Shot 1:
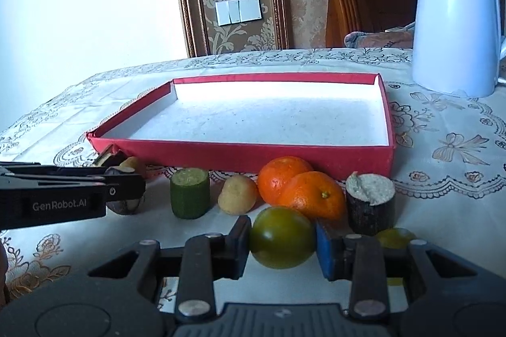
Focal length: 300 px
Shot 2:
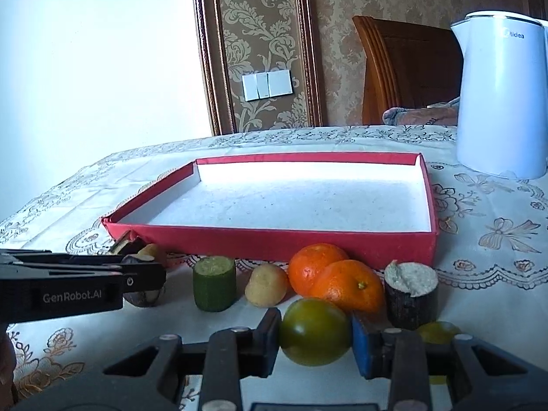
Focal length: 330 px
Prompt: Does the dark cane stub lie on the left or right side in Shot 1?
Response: Right.

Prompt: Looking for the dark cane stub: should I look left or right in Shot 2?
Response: Right.

